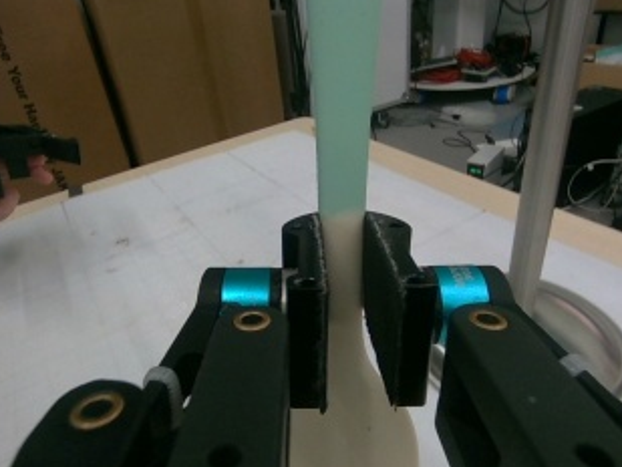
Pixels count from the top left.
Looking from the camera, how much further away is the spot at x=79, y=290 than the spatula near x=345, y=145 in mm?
328
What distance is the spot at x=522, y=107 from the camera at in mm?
2677
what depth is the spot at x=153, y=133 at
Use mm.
1944
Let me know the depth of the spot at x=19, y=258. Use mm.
485
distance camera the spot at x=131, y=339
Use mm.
354
